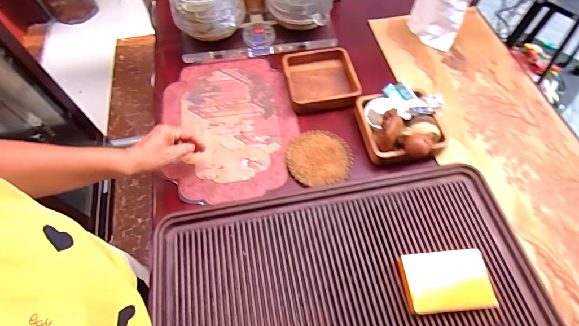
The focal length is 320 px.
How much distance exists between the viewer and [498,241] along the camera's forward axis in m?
0.513

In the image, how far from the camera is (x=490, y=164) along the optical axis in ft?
2.036

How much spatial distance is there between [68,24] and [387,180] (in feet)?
8.031

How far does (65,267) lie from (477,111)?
75.8 cm

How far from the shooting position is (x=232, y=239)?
0.513m

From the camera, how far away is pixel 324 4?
710mm

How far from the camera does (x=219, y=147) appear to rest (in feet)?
2.102

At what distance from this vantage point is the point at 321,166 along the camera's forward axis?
23.85 inches

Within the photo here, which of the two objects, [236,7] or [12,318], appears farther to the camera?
[236,7]

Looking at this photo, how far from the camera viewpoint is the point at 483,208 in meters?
0.538

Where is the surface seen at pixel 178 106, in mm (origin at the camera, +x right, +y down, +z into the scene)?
(-246, -125, 702)

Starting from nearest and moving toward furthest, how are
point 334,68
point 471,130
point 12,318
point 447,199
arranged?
point 12,318
point 447,199
point 471,130
point 334,68

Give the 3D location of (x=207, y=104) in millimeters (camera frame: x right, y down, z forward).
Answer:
(-181, -129, 699)

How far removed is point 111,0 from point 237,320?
8.146 feet

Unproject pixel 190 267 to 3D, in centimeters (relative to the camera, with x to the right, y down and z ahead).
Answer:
(-15.5, 16.4, 49.5)

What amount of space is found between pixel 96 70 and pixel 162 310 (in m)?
1.883

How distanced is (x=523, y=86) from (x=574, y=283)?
1.407 feet

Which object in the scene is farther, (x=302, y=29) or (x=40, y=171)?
(x=302, y=29)

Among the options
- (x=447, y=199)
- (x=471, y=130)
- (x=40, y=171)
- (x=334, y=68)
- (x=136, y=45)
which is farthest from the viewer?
(x=136, y=45)

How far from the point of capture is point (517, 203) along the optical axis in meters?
0.577

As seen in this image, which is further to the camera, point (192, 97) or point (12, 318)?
point (192, 97)

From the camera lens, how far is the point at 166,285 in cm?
48.2

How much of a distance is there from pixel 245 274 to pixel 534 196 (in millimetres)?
538
